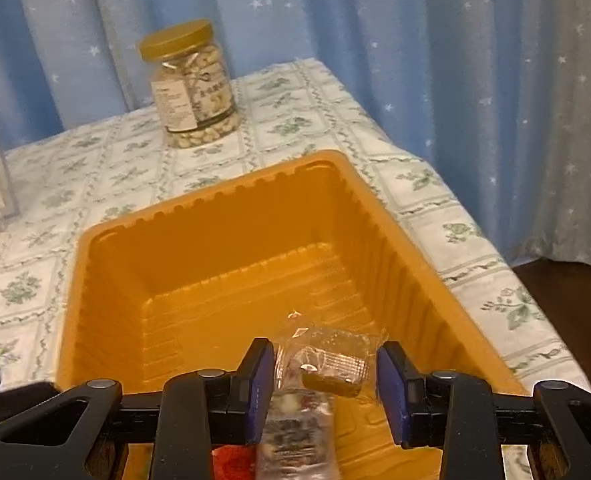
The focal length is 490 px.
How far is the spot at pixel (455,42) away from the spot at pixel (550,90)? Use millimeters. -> 349 mm
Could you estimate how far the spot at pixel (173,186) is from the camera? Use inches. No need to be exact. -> 21 in
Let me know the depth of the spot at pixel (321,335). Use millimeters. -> 143 mm
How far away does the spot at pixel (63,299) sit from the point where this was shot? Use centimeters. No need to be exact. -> 41 cm
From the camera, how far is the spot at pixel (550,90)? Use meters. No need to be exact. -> 1.03 m
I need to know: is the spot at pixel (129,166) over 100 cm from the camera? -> no
